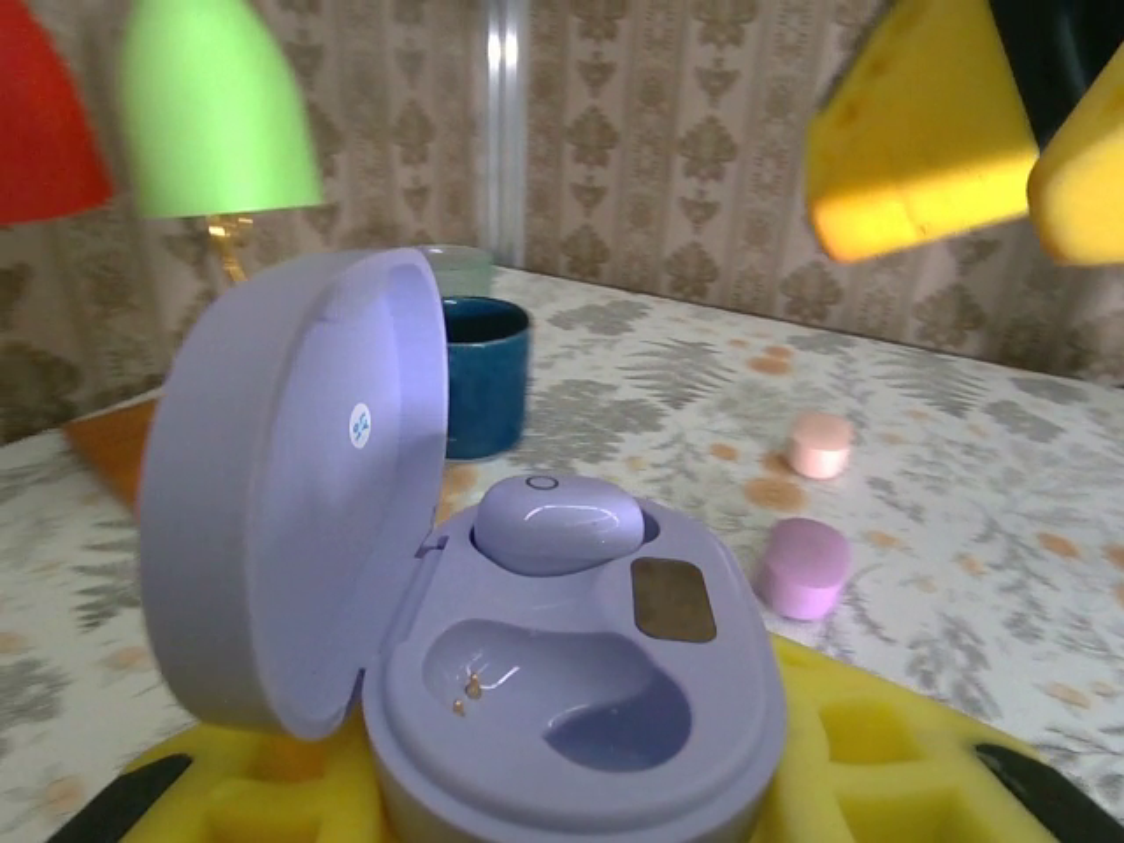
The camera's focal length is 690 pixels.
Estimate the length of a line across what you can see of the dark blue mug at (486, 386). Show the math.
True span ≈ 11.1 cm
Opposite edges: (486, 299), (486, 457)
Span in the image = 457 − 299 = 158 px
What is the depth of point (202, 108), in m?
0.292
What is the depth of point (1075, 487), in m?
0.459
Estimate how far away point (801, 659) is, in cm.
7.6
